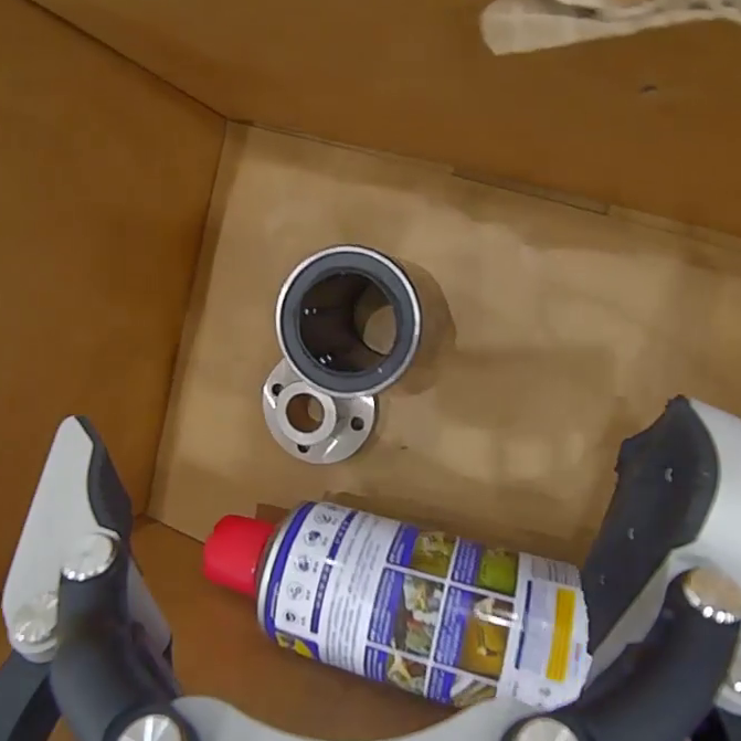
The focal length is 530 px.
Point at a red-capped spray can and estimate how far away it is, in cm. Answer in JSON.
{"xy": [413, 607], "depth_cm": 19.4}
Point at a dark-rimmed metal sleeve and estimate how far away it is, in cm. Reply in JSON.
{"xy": [350, 335], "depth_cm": 22.6}
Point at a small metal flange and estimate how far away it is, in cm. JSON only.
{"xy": [317, 410], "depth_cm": 25.2}
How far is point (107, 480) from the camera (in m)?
0.104
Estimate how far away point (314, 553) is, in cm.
20.9
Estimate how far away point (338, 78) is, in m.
0.150
